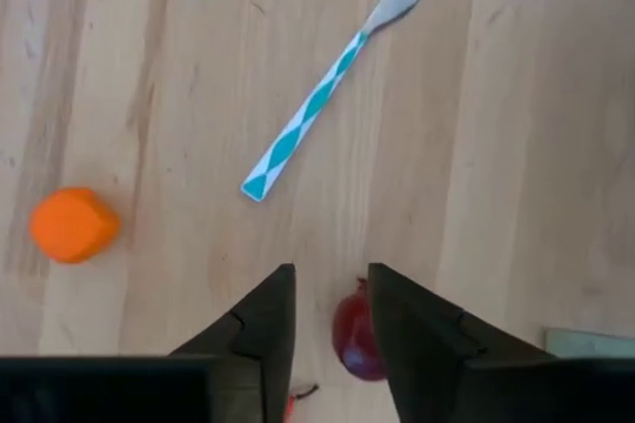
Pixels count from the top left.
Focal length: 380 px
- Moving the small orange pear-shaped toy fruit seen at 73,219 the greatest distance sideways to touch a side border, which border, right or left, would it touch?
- Right
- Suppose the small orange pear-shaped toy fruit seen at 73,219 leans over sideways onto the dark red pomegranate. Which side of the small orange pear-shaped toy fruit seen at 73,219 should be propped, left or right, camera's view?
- Right
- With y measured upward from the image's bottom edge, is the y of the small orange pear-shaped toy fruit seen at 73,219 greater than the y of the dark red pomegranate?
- Yes
